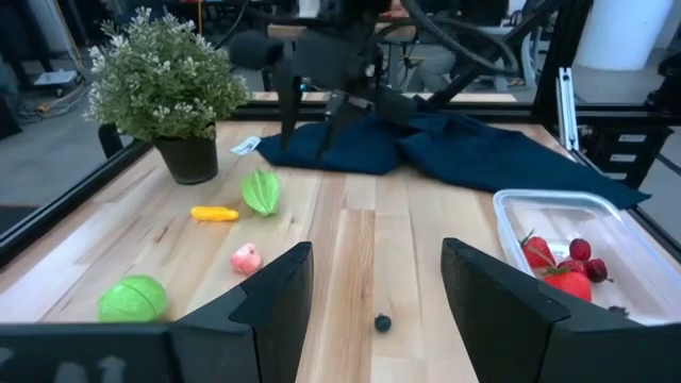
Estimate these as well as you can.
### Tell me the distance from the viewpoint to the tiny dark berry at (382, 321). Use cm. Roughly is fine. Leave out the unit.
30

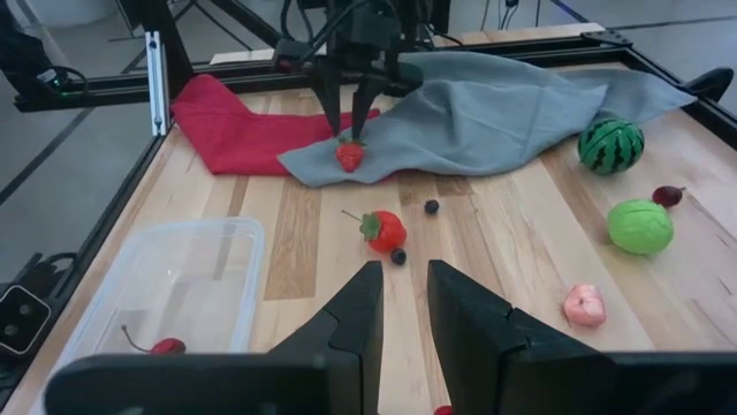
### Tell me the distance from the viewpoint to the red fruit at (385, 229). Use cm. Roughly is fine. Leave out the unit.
34

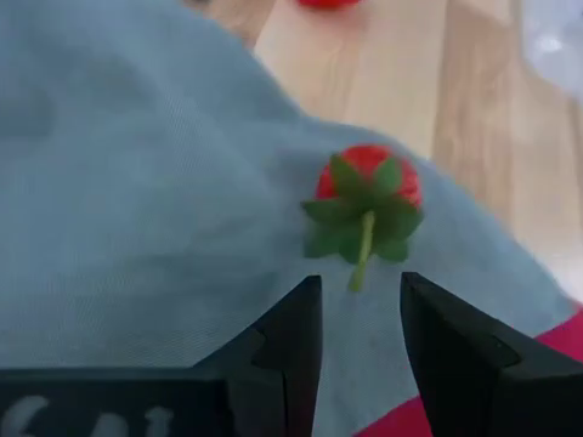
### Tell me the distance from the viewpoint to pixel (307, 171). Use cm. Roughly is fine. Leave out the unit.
14

